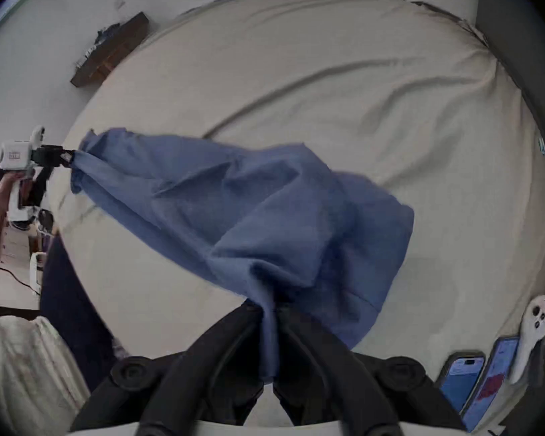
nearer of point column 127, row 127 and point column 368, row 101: point column 368, row 101
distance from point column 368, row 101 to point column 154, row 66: 25.3 inches
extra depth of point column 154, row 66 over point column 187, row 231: 8.5 inches
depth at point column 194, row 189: 7.7 inches
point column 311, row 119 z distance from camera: 8.0 inches
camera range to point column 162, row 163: 8.5 inches
